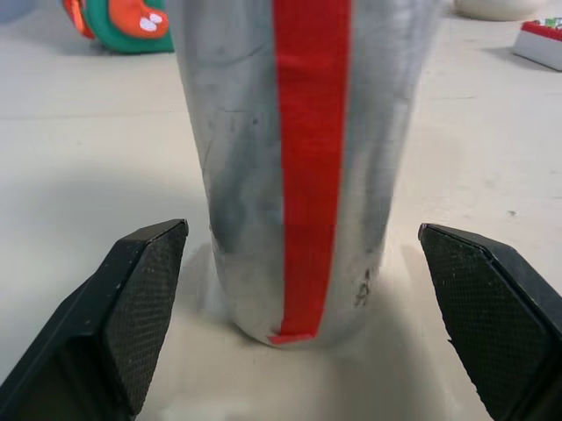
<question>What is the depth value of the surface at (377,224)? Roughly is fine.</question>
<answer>7 cm.</answer>
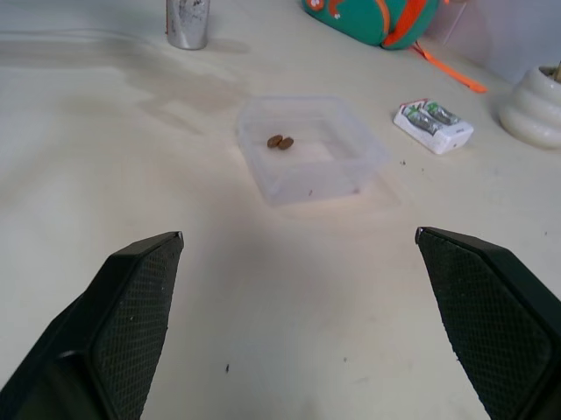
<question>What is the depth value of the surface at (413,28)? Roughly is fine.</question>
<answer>56 cm.</answer>
